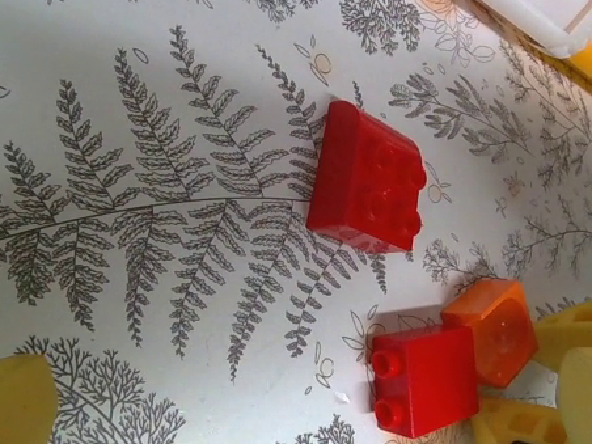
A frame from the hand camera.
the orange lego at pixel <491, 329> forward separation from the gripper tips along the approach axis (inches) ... 3.3
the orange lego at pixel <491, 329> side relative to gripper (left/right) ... right
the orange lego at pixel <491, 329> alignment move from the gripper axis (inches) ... right by 2.9 / down by 2.5
